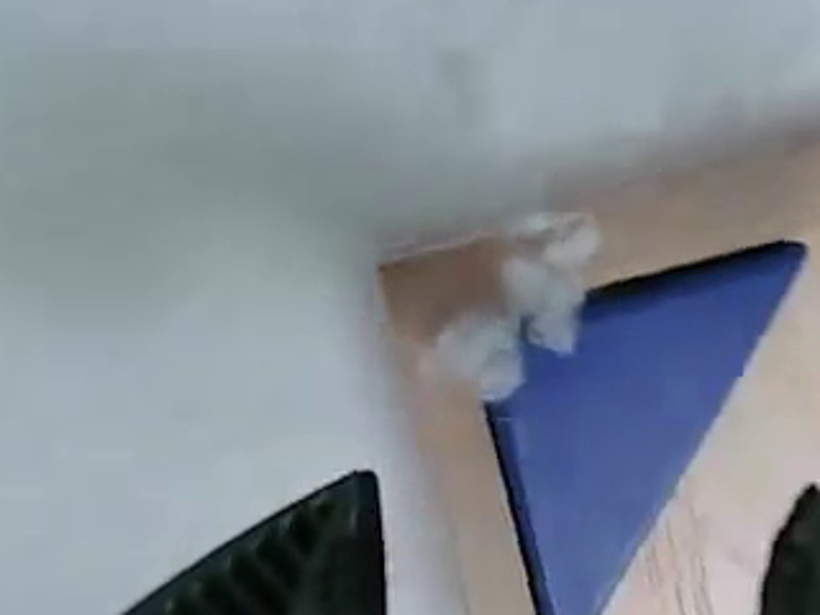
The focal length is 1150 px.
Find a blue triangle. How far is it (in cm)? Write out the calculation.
Pixel: (647, 395)
Edge pixels: (526, 364), (691, 461)
Size in pixels = sqrt((691 - 526)^2 + (461 - 364)^2) = 191 px
Actual size ≈ 2.8 cm
Depth = focal length * actual size / size in pixels = 1150 * 2.8 / 191 = 16.9 cm
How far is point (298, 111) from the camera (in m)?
0.15
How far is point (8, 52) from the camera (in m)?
0.14
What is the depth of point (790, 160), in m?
0.16
